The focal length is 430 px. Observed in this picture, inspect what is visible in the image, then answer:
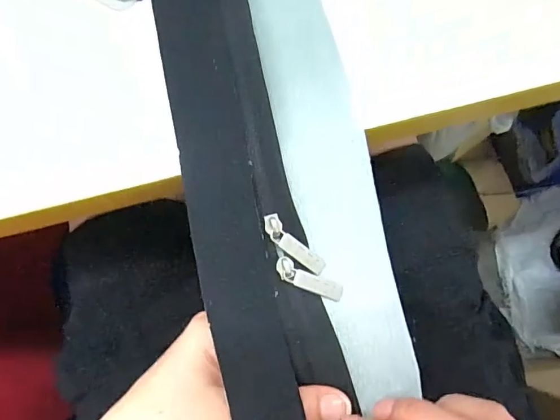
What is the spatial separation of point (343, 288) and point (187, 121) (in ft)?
0.435

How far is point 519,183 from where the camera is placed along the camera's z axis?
851mm

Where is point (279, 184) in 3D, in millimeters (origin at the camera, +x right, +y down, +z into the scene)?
(0, -15, 247)

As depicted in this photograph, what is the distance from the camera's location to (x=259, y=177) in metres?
0.245

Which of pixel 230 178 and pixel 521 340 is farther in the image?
pixel 521 340

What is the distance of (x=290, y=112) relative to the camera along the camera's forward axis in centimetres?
24.7

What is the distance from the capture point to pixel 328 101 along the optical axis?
25.1 cm

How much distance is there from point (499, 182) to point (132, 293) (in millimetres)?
760

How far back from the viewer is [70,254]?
1.355 ft

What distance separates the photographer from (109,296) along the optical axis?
0.418m

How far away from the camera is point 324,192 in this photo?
253mm

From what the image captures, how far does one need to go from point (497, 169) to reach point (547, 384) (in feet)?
1.445

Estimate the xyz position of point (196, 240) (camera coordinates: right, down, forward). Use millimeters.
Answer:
(-46, 17, 238)

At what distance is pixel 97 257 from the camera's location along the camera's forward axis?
16.34 inches

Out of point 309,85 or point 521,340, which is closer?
point 309,85

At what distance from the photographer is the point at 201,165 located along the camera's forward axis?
24.3 cm

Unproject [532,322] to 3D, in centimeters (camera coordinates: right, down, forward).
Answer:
(50.4, 22.4, 86.8)

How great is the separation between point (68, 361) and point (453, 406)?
34.8 cm

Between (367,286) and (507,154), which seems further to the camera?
(507,154)

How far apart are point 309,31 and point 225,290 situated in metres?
0.160

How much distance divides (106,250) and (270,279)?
0.771ft
